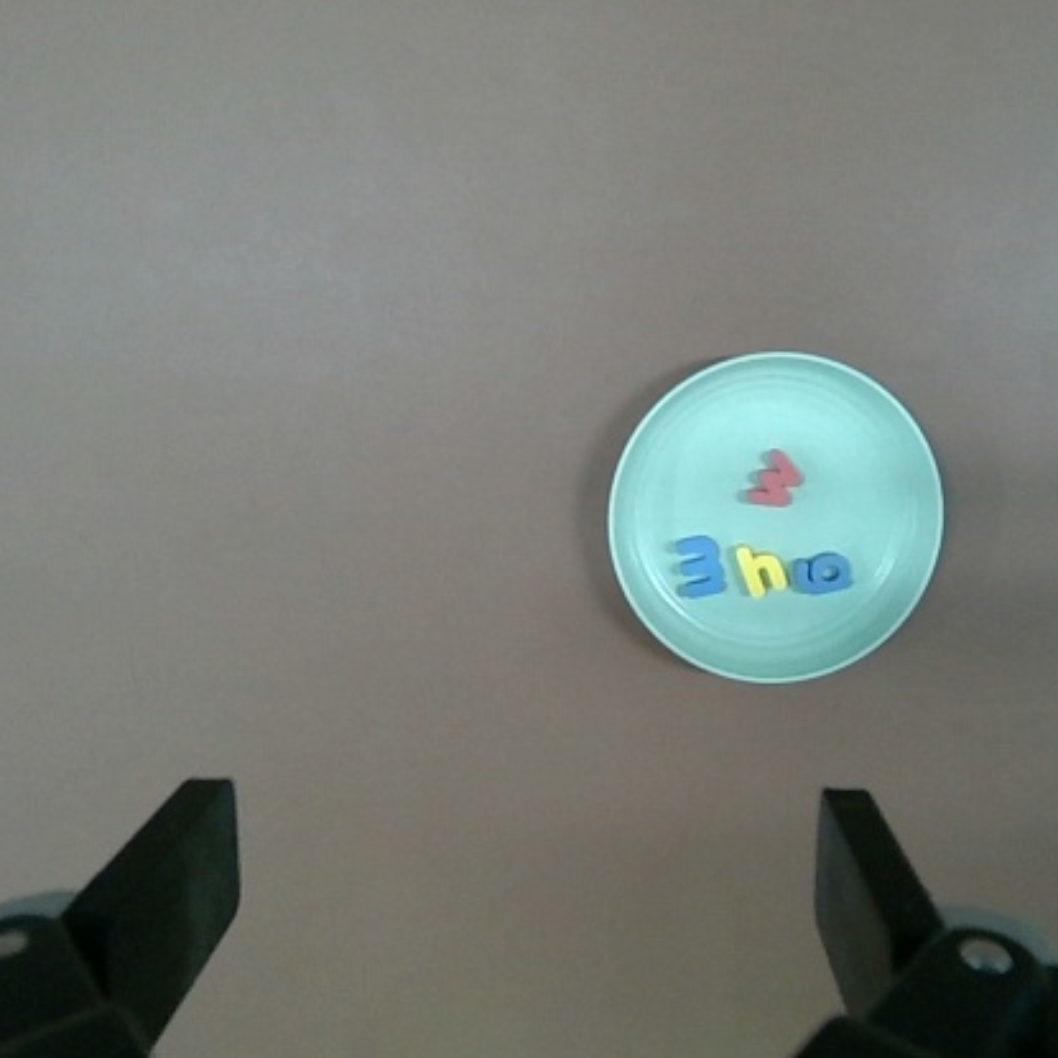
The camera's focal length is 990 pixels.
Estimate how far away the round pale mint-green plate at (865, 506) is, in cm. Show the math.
Real size ≈ 19.7 cm
Edges: (610, 517), (942, 517)
Size in the image = 942 − 610 = 332 px
Distance from the camera = focal length × real size ÷ size in the image = 990 × 19.7 ÷ 332 = 58.7 cm
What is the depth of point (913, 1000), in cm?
9.8
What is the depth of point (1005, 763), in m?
0.635
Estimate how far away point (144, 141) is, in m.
0.577
